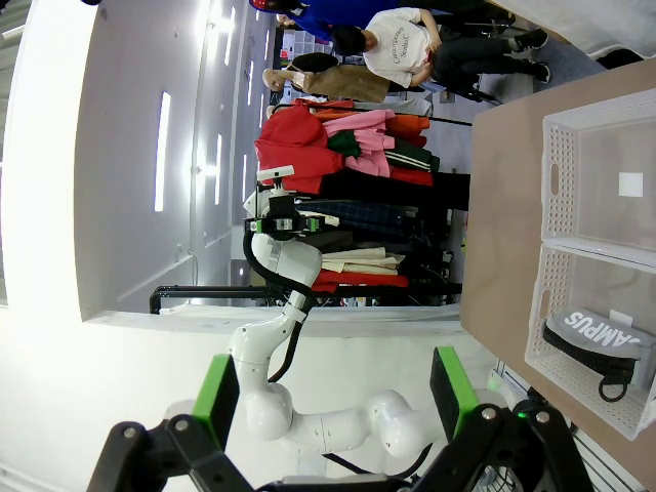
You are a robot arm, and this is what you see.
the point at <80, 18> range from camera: 1.48 meters
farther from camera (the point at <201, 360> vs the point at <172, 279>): The point at <172, 279>
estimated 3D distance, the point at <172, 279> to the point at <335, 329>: 1.96 meters
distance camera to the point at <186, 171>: 3.53 meters
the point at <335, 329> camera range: 2.01 meters
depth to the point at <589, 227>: 0.51 meters
